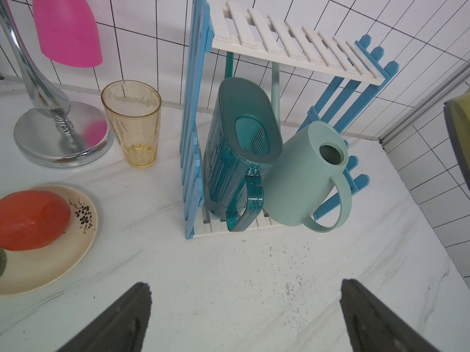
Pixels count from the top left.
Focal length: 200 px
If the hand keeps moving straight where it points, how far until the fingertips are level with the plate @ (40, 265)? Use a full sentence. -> The approach-axis offset between the TCP and the plate is 13.1 cm.
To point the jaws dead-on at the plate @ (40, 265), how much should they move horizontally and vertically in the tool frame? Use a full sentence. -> To line the gripper up with the plate @ (40, 265) in its own frame, it should move 27.5 cm left and 14.1 cm down.
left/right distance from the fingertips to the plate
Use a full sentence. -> With respect to the gripper tips, the lateral displacement of the plate is 27.5 cm left.
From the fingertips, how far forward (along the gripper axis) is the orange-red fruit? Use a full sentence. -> The forward offset of the orange-red fruit from the gripper's fingertips along the gripper's pointing direction is 13.8 cm.
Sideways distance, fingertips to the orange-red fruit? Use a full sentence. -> The side-to-side move that centers the gripper on the orange-red fruit is 26.4 cm left.
